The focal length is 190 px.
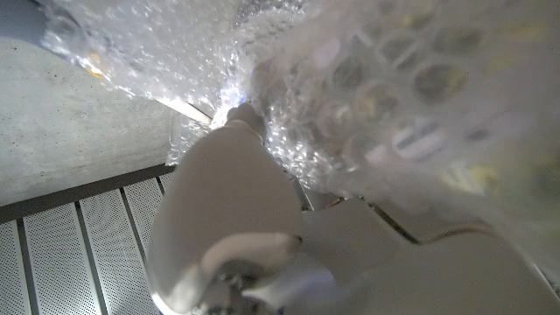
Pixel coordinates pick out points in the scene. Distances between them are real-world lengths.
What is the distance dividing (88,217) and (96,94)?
700 mm

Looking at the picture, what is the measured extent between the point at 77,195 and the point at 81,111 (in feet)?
1.919

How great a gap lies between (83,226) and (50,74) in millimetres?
777

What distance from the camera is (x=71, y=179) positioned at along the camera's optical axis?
41.72 inches

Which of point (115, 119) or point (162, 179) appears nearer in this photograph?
point (115, 119)

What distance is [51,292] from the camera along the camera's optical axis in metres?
0.908

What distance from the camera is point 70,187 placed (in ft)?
3.626

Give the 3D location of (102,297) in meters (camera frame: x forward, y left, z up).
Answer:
(0.965, 0.857, -0.614)

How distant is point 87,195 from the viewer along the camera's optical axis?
3.698 feet

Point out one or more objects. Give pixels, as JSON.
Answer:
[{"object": "bubble wrap", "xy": [411, 96]}]

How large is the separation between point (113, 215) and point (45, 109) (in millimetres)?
626

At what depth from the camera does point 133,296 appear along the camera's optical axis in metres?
1.009

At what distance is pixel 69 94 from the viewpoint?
2.389ft

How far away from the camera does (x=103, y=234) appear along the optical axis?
1.079 m

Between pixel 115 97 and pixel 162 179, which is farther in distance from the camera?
pixel 162 179

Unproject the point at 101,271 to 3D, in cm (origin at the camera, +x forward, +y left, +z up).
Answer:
(100.8, 90.0, -52.1)

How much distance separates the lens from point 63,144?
0.871 meters
